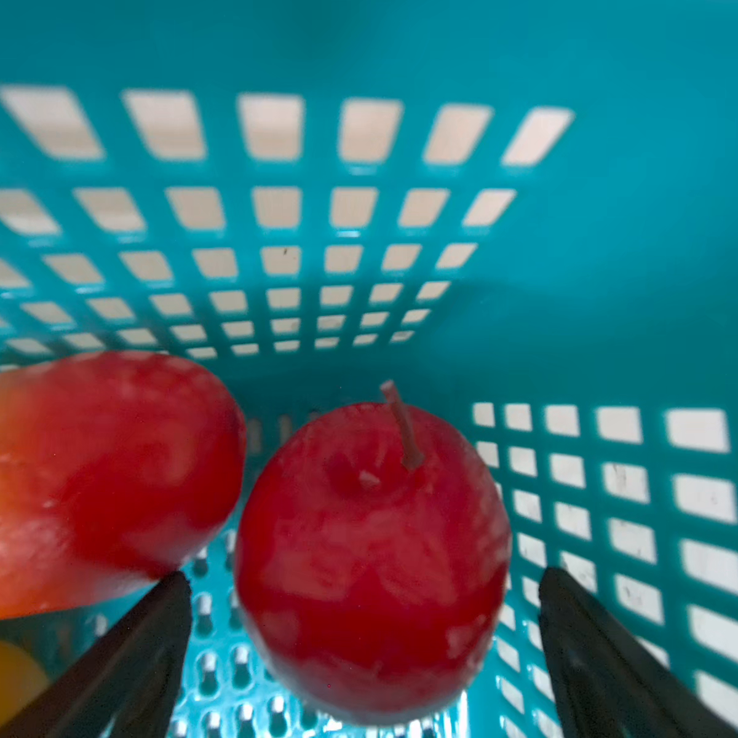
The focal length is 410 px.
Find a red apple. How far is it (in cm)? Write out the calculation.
Position in the image: (374, 511)
Edges: (259, 478), (491, 644)
Size in the image = sqrt((491 - 259)^2 + (644 - 478)^2) = 285 px
Real size: about 5.7 cm
Depth = focal length * real size / size in the image = 410 * 5.7 / 285 = 8.2 cm
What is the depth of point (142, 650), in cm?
8.0
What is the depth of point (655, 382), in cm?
7.5
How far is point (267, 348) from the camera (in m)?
0.110
